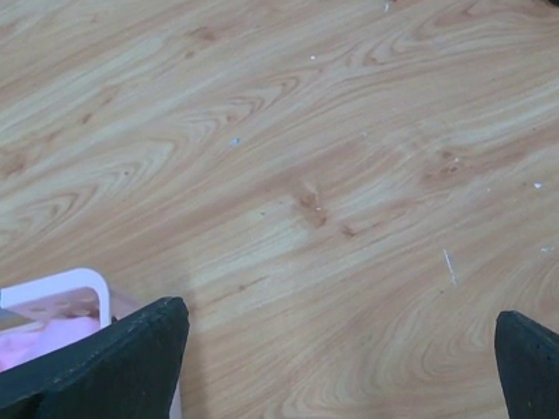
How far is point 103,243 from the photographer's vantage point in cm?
39.7

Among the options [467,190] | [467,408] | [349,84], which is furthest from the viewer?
[349,84]

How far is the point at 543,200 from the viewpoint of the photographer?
30.0 cm

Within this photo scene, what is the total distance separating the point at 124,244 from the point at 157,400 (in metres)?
0.273

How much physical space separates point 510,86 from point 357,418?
22.6cm

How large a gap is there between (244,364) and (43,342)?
0.114 meters

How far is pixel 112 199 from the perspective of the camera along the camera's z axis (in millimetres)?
410

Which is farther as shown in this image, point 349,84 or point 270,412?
point 349,84

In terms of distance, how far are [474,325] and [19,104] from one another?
0.410m

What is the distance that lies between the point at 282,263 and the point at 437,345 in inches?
4.27

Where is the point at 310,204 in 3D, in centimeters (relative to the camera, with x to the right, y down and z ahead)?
(2.1, -0.3, 35.2)

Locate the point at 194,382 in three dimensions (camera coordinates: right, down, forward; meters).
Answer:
(-0.052, 0.107, 0.331)

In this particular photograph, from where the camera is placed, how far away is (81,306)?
300mm

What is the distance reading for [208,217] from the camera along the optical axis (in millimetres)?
375

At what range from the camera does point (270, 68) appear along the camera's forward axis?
16.04 inches

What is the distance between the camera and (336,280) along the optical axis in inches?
12.81

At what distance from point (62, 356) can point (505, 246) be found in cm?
25.8

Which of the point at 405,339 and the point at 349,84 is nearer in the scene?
the point at 405,339

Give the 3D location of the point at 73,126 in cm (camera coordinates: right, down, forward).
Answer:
(-16.2, -6.5, 45.2)

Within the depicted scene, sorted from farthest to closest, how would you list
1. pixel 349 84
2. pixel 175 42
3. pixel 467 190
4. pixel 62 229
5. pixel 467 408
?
1. pixel 175 42
2. pixel 62 229
3. pixel 349 84
4. pixel 467 190
5. pixel 467 408

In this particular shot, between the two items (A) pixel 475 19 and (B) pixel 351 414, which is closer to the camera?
(B) pixel 351 414

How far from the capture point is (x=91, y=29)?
1.608 feet

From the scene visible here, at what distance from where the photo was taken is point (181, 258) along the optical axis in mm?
370
